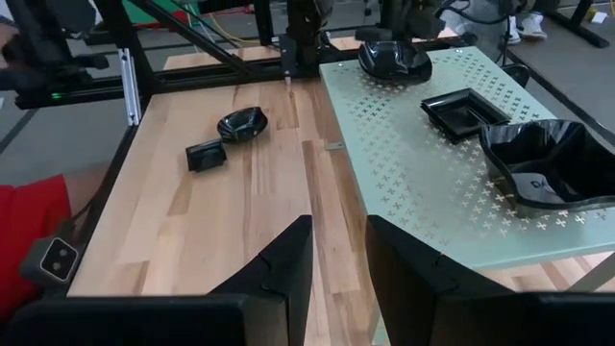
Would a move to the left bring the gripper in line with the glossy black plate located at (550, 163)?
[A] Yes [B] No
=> B
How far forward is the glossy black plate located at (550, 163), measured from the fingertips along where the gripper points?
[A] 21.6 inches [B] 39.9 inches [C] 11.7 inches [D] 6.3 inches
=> D
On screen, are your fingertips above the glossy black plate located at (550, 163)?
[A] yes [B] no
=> B
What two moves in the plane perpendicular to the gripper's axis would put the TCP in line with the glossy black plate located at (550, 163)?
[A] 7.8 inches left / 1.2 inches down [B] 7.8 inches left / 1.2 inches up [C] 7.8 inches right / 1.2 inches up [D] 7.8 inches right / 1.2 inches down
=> D
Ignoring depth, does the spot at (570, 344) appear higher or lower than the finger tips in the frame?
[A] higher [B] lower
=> B
